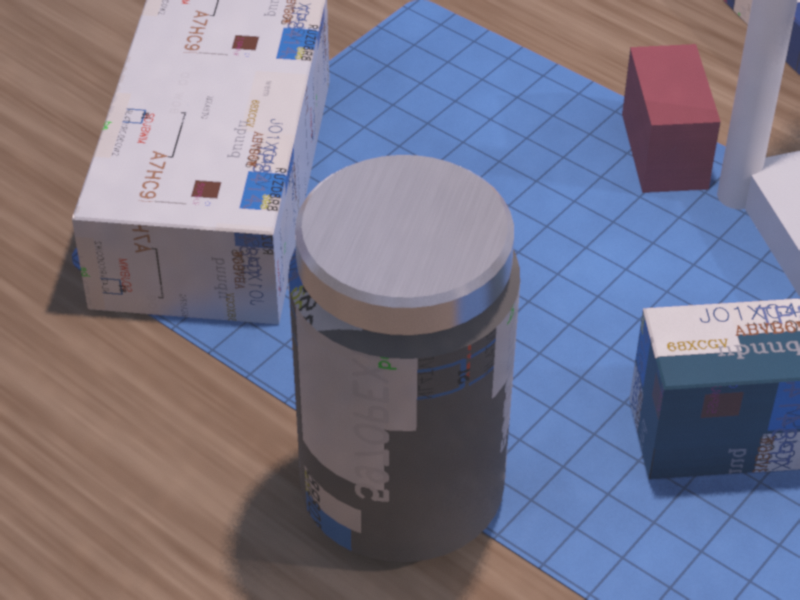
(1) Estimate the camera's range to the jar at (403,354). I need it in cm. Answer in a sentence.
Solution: The camera is 49.1 centimeters from the jar at (403,354).
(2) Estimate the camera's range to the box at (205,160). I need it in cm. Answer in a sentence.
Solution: The camera is 63.3 centimeters from the box at (205,160).
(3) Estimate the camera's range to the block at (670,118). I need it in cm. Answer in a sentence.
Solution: The camera is 66.9 centimeters from the block at (670,118).
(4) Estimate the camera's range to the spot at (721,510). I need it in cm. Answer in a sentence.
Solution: The camera is 58.4 centimeters from the spot at (721,510).
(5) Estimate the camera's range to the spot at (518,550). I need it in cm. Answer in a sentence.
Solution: The camera is 57.2 centimeters from the spot at (518,550).
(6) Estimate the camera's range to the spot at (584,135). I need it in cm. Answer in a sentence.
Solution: The camera is 71.5 centimeters from the spot at (584,135).
